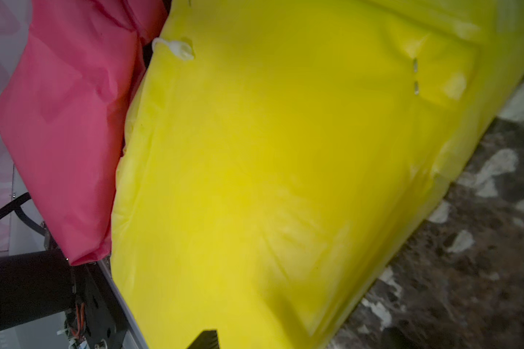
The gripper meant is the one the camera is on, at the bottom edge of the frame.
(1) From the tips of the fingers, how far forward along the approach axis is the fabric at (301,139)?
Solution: Close to 42 mm.
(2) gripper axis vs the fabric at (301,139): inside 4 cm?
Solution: nope
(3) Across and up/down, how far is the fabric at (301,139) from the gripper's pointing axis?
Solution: Go 2 mm to the right and 64 mm up.
